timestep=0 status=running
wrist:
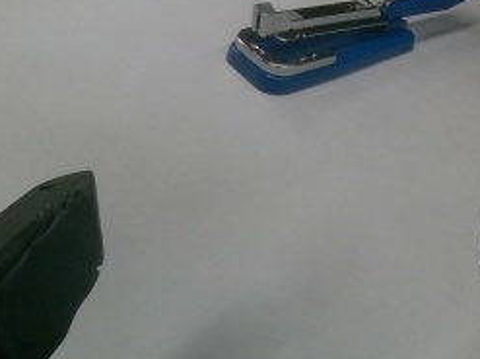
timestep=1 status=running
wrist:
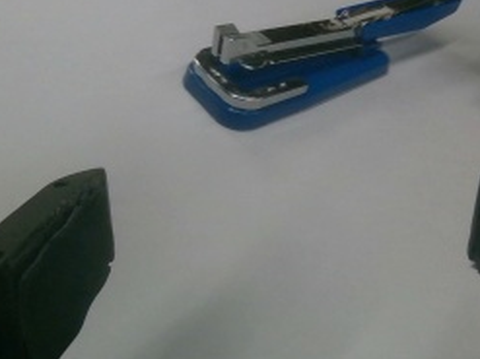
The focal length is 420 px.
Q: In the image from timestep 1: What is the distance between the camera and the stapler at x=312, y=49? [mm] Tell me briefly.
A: 236 mm.
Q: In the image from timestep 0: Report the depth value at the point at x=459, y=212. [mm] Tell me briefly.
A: About 192 mm from the camera.
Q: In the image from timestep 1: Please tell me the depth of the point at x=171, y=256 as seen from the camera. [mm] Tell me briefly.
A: Its depth is about 162 mm.
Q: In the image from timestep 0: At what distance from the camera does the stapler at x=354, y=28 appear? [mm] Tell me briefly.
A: Its depth is about 266 mm.
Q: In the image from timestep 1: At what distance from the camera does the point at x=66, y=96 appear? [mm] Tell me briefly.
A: It's roughly 215 mm from the lens.
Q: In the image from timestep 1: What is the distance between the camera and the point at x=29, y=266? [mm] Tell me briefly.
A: 66 mm or so.
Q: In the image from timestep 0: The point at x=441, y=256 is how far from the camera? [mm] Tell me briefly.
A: The camera is 173 mm from the point at x=441, y=256.
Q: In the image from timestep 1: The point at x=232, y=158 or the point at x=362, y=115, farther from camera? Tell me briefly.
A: The point at x=362, y=115 is further.
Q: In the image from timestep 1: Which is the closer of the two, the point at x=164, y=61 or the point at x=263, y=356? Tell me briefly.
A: I'd say the point at x=263, y=356.
